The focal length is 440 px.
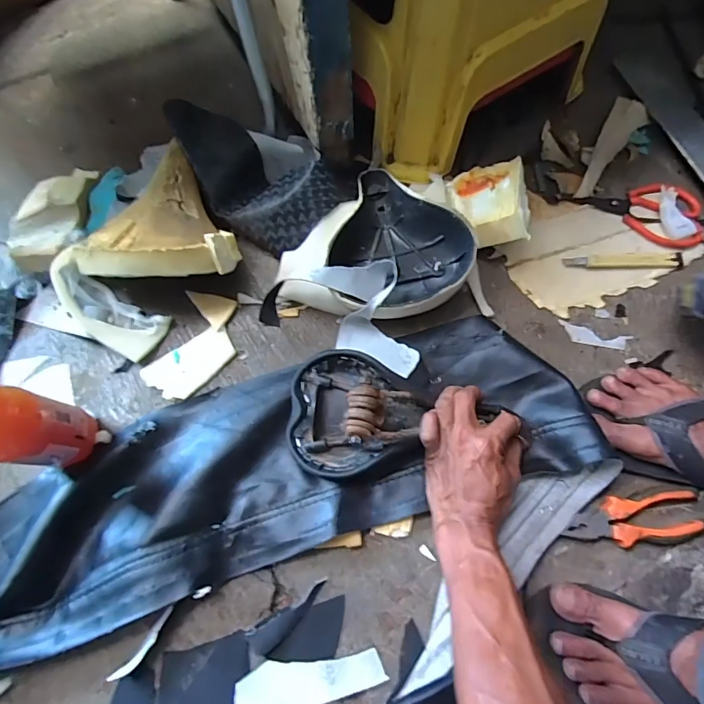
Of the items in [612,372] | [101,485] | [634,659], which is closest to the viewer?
[634,659]

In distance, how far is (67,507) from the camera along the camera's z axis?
0.460m

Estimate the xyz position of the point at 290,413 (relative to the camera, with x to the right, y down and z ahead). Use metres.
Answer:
(-0.071, 0.071, 0.509)

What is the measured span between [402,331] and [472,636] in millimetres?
323

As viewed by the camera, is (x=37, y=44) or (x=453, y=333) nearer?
(x=453, y=333)

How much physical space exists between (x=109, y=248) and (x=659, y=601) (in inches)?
27.17

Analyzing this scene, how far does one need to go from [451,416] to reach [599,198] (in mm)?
401

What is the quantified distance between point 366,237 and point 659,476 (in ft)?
1.439

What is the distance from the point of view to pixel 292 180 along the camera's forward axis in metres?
0.556

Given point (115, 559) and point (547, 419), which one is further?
point (547, 419)

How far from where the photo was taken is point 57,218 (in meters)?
0.545

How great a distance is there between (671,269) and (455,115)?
1.153 feet

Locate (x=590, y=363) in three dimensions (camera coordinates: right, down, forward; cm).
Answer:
(29.3, 1.4, 54.5)

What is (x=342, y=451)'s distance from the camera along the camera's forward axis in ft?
1.609

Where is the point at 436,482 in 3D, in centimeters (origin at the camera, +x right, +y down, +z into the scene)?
(8.7, 13.4, 45.8)

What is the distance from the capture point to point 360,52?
510mm

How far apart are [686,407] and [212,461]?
1.720ft

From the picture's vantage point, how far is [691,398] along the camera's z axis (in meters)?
0.500

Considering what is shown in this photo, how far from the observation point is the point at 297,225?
559 mm

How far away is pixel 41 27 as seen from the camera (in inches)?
28.48

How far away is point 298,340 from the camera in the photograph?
1.811 feet

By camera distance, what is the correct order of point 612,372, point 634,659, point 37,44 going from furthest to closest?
point 37,44, point 612,372, point 634,659
